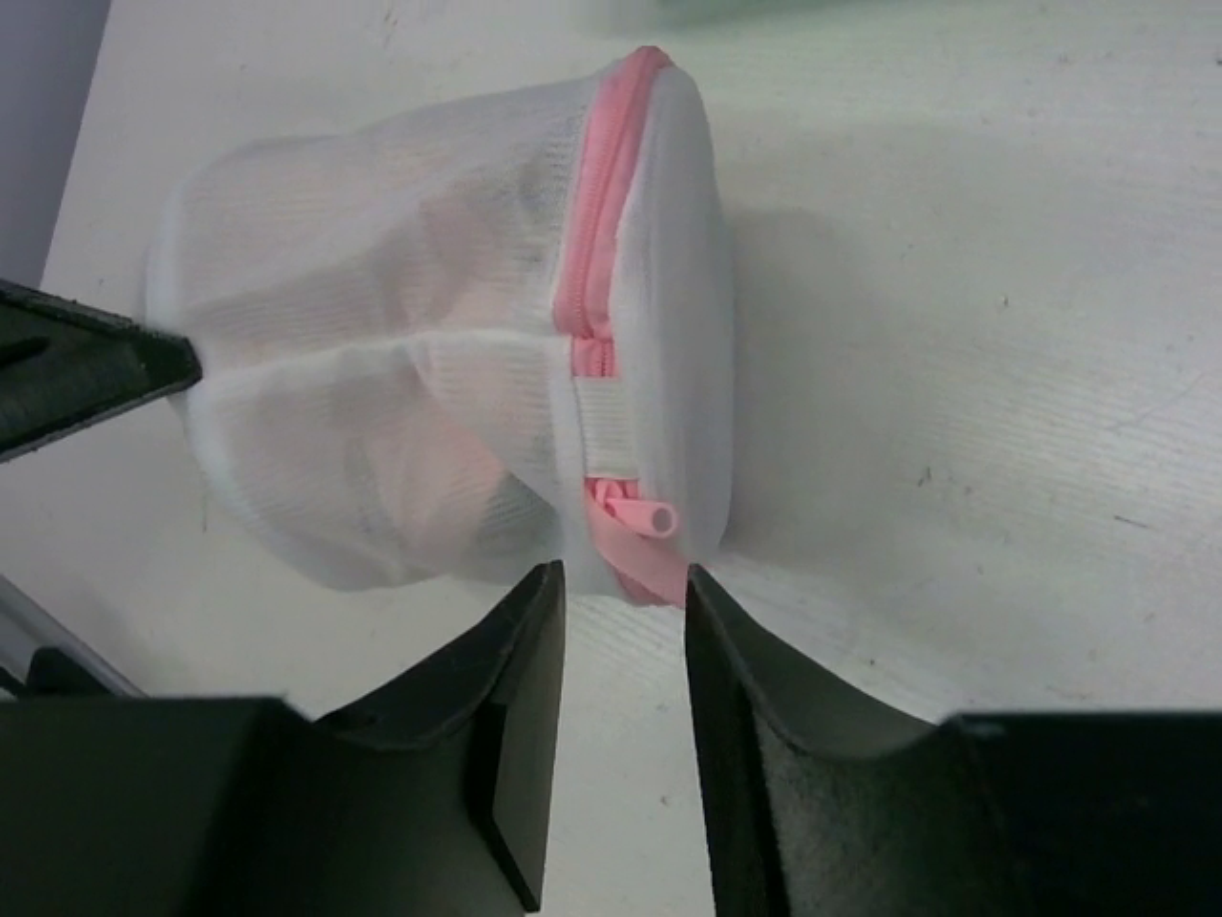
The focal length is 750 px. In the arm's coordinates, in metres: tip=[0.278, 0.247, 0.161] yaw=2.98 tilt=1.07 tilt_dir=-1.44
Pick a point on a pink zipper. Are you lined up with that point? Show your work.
Pink zipper: pixel (631, 526)
Where the gripper would land if it went straight down: (812, 562)
Offset right in the picture ≈ -0.009 m
Offset up in the picture ≈ 0.008 m
Picture right, in the arm's axes = (cos(yaw), sin(yaw)) = (cos(2.98), sin(2.98)) = (-0.987, 0.161)
Picture up, in the arm's axes = (-sin(yaw), cos(yaw)) = (-0.161, -0.987)
Move = offset right · picture right + offset up · picture up = -0.009 · (-0.987, 0.161) + 0.008 · (-0.161, -0.987) = (0.008, -0.009) m
Target = tip + move = (0.278, 0.247) + (0.008, -0.009) = (0.286, 0.238) m
Length of the move = √(0.008² + (-0.009)²) = 0.012 m
Lined up (within 0.02 m)? 0.012 < 0.02, so yes
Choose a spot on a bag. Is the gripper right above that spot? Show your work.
Bag: pixel (455, 310)
Where the gripper would land if it went straight down: (812, 562)
Offset right in the picture ≈ -0.055 m
Offset up in the picture ≈ 0.063 m
Picture right, in the arm's axes = (cos(yaw), sin(yaw)) = (cos(2.98), sin(2.98)) = (-0.987, 0.161)
Picture up, in the arm's axes = (-sin(yaw), cos(yaw)) = (-0.161, -0.987)
Move = offset right · picture right + offset up · picture up = -0.055 · (-0.987, 0.161) + 0.063 · (-0.161, -0.987) = (0.044, -0.071) m
Target = tip + move = (0.278, 0.247) + (0.044, -0.071) = (0.322, 0.176) m
Length of the move = √(0.044² + (-0.071)²) = 0.084 m
Lined up (within 0.02 m)? 0.084 ≥ 0.02, so no
